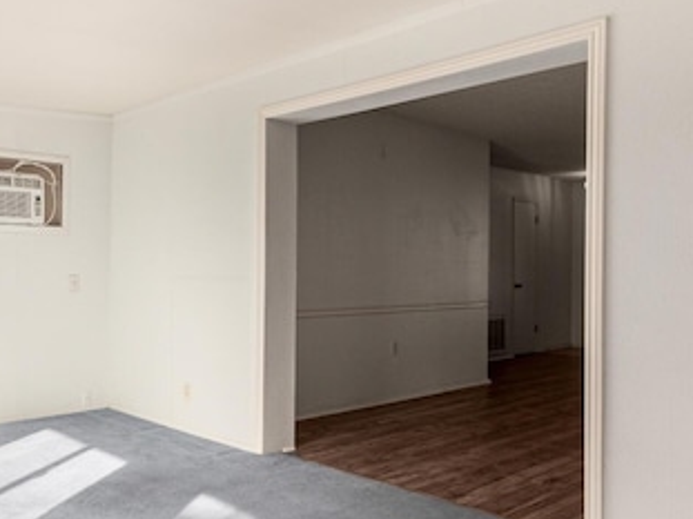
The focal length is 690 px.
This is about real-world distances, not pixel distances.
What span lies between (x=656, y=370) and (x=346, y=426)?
2771mm

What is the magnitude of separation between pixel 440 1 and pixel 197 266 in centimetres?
233

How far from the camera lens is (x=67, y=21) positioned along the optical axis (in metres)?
3.23

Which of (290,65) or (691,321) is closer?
(691,321)

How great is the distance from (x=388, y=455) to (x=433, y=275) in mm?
2633

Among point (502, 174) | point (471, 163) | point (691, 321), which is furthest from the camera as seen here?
point (502, 174)

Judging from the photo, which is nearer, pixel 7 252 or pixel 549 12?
pixel 549 12

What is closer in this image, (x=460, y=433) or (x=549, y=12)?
(x=549, y=12)

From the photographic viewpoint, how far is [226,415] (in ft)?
14.7

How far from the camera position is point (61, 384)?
512cm

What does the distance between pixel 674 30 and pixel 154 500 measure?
9.79 ft

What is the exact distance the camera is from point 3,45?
11.5 feet

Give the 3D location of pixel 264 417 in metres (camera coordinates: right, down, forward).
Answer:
(-0.53, 0.99, 4.27)

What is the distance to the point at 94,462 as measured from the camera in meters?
3.91

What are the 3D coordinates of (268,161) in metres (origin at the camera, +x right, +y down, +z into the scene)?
(-0.50, -0.61, 4.33)

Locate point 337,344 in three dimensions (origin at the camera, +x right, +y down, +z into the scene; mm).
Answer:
(-101, 695, 5723)

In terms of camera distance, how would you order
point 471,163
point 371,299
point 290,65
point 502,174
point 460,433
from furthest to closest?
point 502,174
point 471,163
point 371,299
point 460,433
point 290,65

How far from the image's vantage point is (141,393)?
511 cm

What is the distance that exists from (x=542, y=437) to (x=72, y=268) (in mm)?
3680

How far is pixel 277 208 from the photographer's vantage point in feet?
14.4

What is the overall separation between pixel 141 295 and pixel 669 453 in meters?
3.64

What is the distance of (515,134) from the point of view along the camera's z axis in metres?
7.17

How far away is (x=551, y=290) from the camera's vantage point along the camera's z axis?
1045 cm
